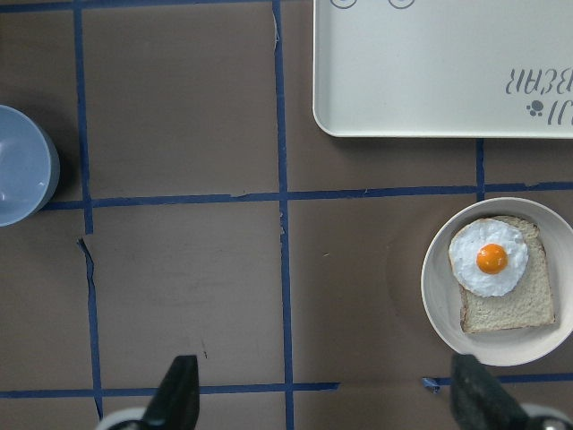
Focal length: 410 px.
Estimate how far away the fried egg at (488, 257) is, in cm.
47.3
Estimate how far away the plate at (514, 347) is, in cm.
49.1
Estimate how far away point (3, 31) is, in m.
0.502
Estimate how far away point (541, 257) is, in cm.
49.4
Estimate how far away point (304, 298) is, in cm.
51.3
